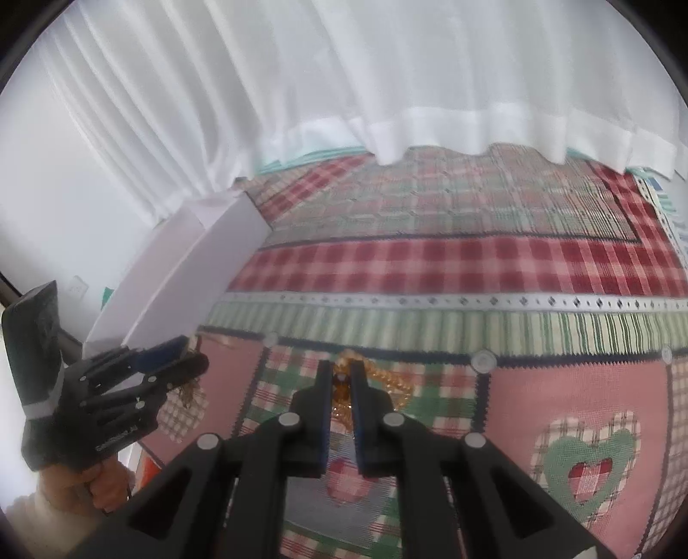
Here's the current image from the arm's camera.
Which sits closer to the camera, the spot at x=348, y=218 or the spot at x=378, y=500, in this frame?
=> The spot at x=378, y=500
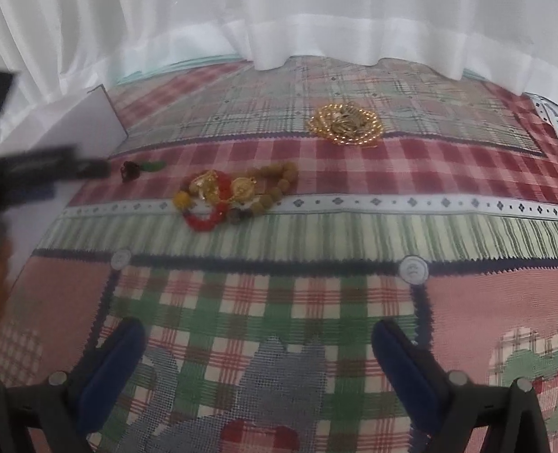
Which sits closer to the camera, the spot at x=394, y=232 or the spot at x=346, y=166, in this frame?
=> The spot at x=394, y=232
